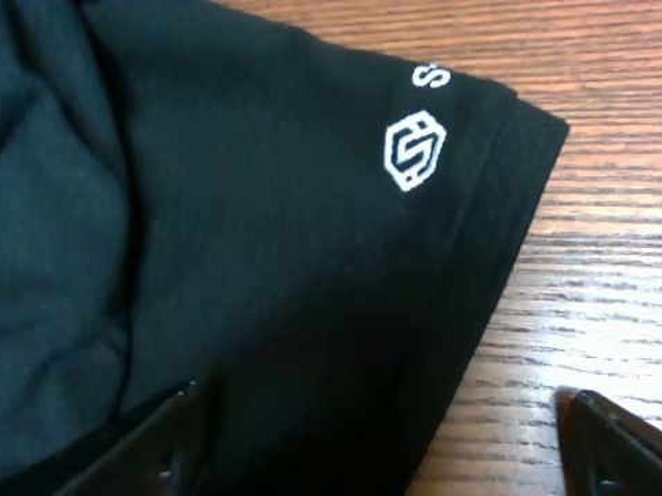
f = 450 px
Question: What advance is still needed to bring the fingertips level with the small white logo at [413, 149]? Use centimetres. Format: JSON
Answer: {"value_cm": 4.3}

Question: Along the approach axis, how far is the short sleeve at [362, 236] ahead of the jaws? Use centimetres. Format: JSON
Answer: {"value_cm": 3.0}

